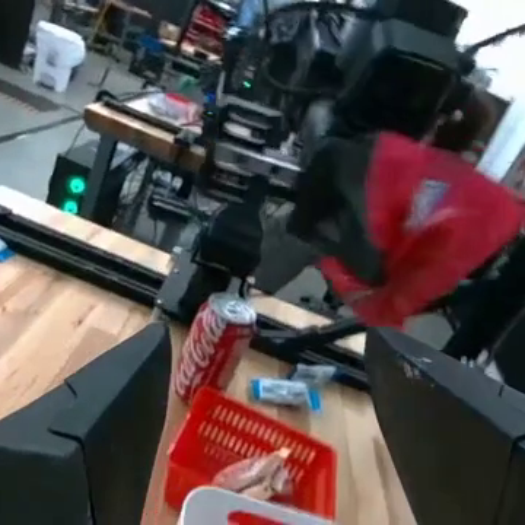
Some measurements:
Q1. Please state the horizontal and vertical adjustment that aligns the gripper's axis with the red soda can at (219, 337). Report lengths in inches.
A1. Left: 0.9 in and down: 7.1 in.

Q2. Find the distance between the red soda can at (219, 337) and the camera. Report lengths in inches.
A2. 19.3 in.

